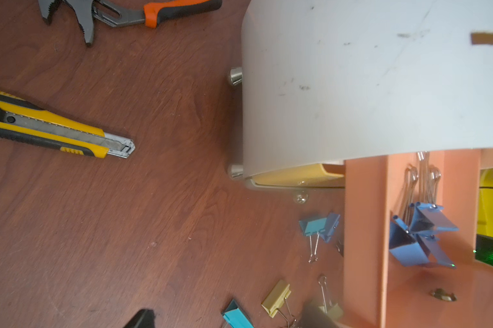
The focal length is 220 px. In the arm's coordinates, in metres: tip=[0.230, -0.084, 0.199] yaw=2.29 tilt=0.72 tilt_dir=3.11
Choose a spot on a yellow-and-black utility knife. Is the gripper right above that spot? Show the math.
Yellow-and-black utility knife: at (25, 123)
Spot straight below the gripper: (148, 240)
Offset right in the image: about -0.108 m
Offset up in the image: about 0.110 m
Image right, in the arm's axes = (cos(yaw), sin(yaw)) = (cos(2.29), sin(2.29)) = (-0.659, 0.752)
Image up, in the arm's axes = (-sin(yaw), cos(yaw)) = (-0.752, -0.659)
Move = offset right * image right + offset up * image up = -0.108 * (-0.659, 0.752) + 0.110 * (-0.752, -0.659) = (-0.012, -0.154) m
Target = tip + move = (0.230, -0.084) + (-0.012, -0.154) = (0.218, -0.238) m
Length of the move = sqrt((-0.012)^2 + (-0.154)^2) = 0.154 m
Lined up (within 0.02 m)? 0.154 >= 0.02, so no
